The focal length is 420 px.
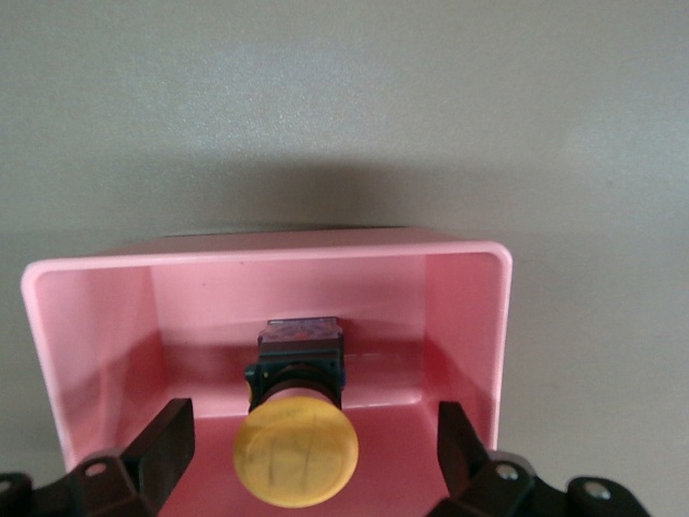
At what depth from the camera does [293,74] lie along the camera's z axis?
0.18 m

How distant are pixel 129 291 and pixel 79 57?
9.7 cm

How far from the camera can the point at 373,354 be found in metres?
0.21

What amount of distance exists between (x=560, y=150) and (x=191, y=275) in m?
0.18

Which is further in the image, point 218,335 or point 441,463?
point 218,335

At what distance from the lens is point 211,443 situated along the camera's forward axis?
194 mm

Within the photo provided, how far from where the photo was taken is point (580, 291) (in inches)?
8.36

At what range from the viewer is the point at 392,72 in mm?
179

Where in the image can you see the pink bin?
(270,260)

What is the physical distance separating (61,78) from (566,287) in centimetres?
24.8

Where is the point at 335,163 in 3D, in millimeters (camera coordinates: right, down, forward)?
(-5, -43, 186)

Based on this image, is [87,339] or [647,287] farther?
[647,287]

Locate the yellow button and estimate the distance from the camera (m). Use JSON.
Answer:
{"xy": [296, 450], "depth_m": 0.125}

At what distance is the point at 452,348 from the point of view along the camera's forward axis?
0.17m

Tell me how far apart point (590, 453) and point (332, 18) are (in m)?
0.27

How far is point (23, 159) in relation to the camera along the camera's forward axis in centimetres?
17.5

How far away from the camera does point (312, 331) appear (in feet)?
0.60

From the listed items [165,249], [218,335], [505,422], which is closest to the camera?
[165,249]

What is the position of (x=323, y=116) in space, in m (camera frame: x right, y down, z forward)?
(-0.010, -0.062, 0.181)
